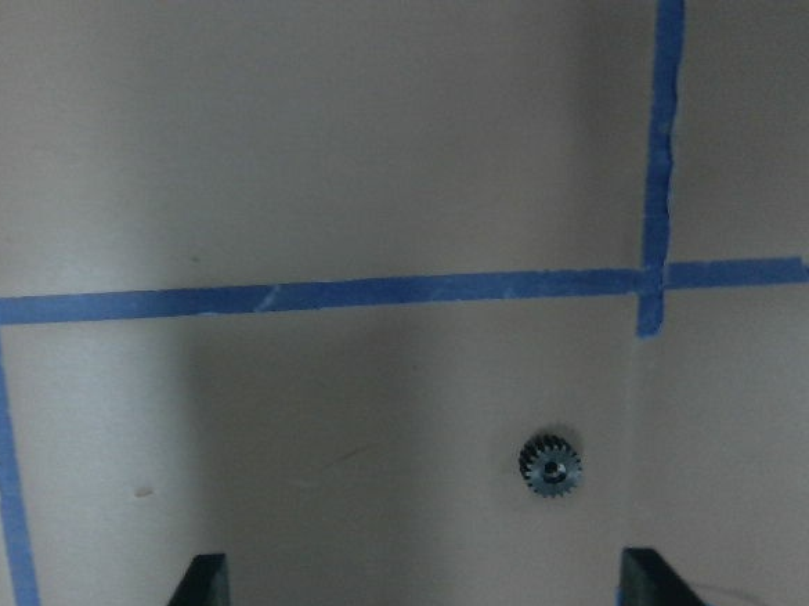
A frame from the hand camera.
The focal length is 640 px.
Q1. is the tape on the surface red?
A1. no, it's blue

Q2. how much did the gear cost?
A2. can't tell from the photo

Q3. How much distance separates the camera from the gear located at (549, 464)? In millimeters, please.
A3. 246

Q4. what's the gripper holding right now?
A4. nothing that i can see

